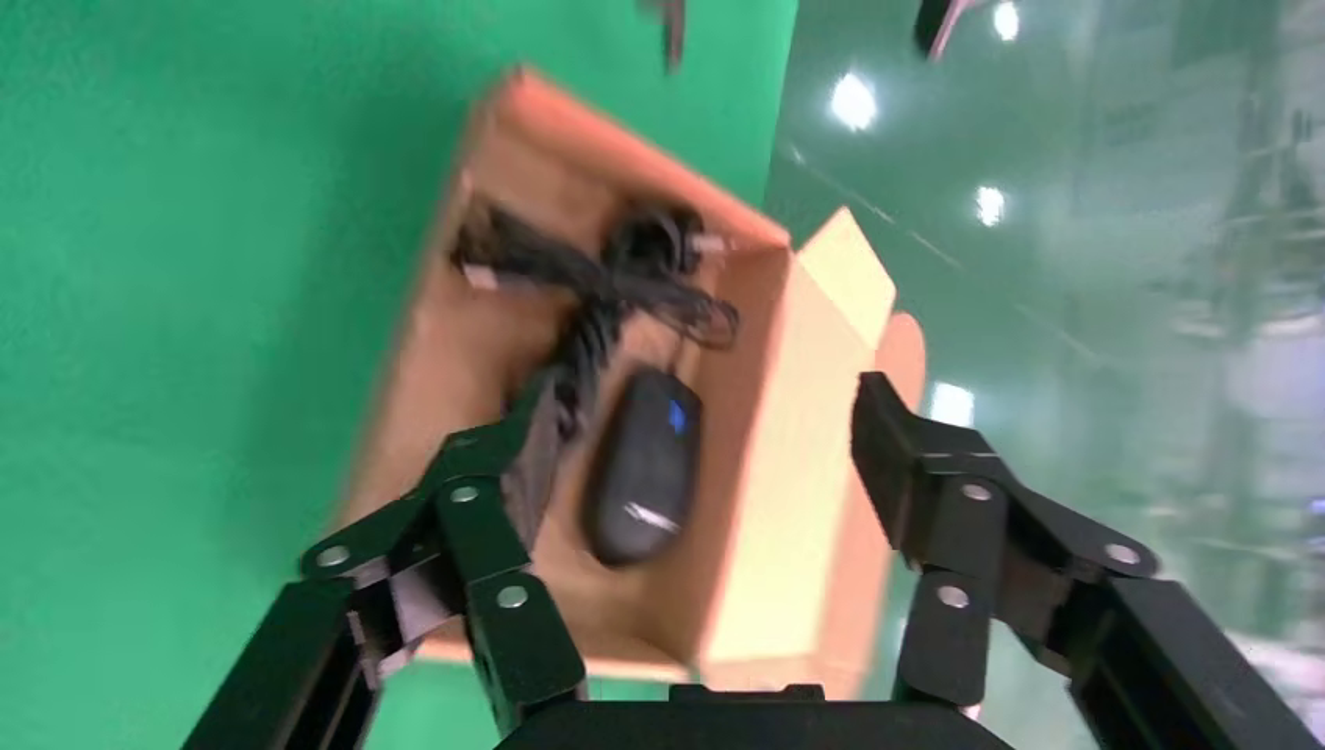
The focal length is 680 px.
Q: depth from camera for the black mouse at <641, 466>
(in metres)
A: 0.364 metres, roughly.
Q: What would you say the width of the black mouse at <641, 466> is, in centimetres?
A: roughly 6.0 centimetres
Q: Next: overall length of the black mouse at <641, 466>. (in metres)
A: around 0.106 metres
